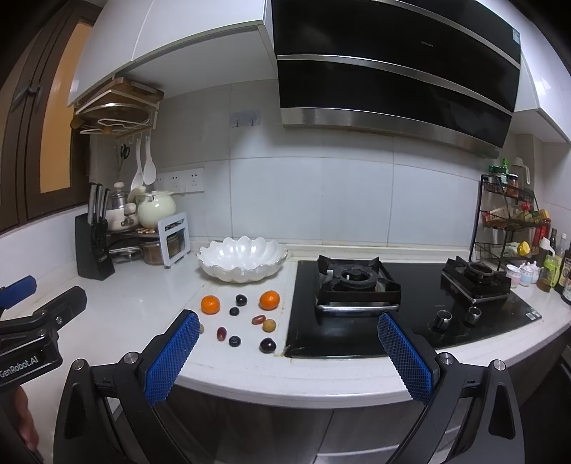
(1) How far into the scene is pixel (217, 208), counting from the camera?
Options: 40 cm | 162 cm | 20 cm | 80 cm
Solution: 80 cm
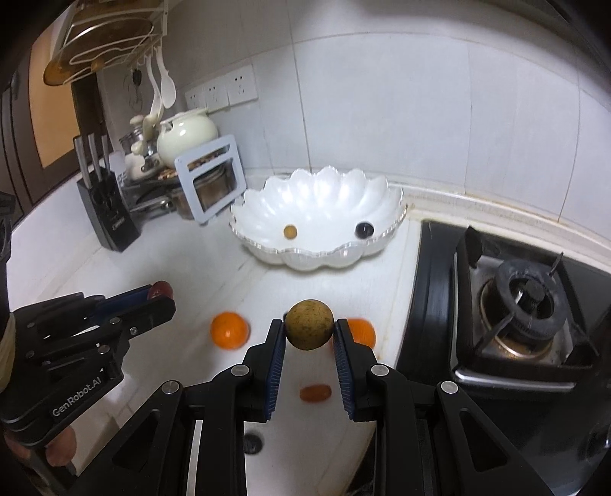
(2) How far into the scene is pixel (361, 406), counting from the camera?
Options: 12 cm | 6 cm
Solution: 6 cm
